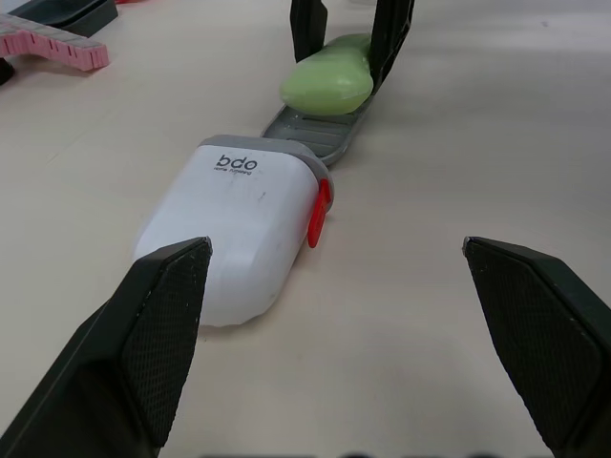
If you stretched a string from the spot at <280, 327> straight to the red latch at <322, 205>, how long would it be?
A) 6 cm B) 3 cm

A) 6 cm

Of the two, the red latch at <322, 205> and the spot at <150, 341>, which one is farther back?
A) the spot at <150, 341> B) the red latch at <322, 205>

B) the red latch at <322, 205>

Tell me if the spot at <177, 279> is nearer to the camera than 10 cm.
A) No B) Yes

B) Yes

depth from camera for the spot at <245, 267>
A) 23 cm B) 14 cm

B) 14 cm

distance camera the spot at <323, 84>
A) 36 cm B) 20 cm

B) 20 cm

